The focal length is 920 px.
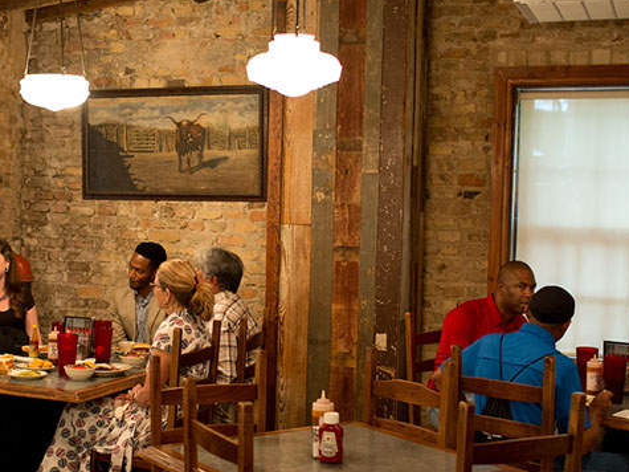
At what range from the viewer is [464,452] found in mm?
2504

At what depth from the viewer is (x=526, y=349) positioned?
139 inches

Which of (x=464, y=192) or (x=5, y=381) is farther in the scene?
(x=464, y=192)

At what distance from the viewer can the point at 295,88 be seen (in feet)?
13.1

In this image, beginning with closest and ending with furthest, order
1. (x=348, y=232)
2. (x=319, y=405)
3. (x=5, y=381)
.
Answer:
1. (x=319, y=405)
2. (x=5, y=381)
3. (x=348, y=232)

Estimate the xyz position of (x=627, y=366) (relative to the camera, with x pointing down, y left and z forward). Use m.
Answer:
(0.63, -1.49, 4.50)

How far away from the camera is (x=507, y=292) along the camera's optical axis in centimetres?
453

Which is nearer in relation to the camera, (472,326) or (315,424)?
(315,424)

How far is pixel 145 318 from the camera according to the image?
5650 mm

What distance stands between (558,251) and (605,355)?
1.42m

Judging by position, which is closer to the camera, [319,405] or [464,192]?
[319,405]

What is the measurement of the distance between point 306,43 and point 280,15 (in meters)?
1.65

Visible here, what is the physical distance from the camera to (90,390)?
4.14m

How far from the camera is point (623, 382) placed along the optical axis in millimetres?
4299

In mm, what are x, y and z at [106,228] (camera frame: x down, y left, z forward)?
(-53, 1472, 6445)

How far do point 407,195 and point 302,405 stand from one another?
4.52 ft

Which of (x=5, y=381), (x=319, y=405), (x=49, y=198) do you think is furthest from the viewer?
(x=49, y=198)

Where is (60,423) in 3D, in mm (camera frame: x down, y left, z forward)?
(914, 1240, 4391)

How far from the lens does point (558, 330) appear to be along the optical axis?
3.73m

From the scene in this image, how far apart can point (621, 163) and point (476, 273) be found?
1066 millimetres

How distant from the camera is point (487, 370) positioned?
3.60 meters

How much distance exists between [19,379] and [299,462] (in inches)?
76.0

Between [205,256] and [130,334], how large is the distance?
1.17m
